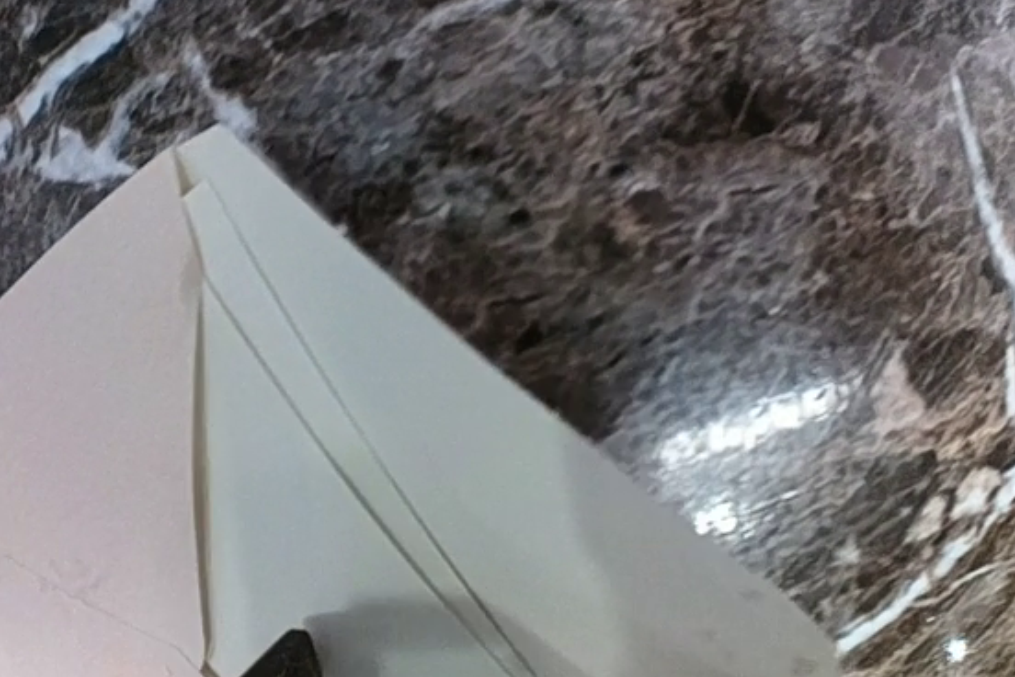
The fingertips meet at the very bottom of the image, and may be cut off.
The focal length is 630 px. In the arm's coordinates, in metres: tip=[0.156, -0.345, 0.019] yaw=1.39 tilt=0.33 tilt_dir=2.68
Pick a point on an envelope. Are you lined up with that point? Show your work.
Envelope: at (210, 442)
Where the gripper would land: (514, 659)
Offset right in the image: about -0.045 m
Offset up in the image: about 0.037 m
Image right, in the arm's axes = (cos(yaw), sin(yaw)) = (cos(1.39), sin(1.39)) = (0.180, 0.984)
Image up, in the arm's axes = (-sin(yaw), cos(yaw)) = (-0.984, 0.180)
Move = offset right * image right + offset up * image up = -0.045 * (0.180, 0.984) + 0.037 * (-0.984, 0.180) = (-0.045, -0.038) m
Target = tip + move = (0.156, -0.345) + (-0.045, -0.038) = (0.111, -0.383) m
Length of the move = sqrt((-0.045)^2 + (-0.038)^2) = 0.059 m
Lined up (within 0.02 m)? 0.059 >= 0.02, so no
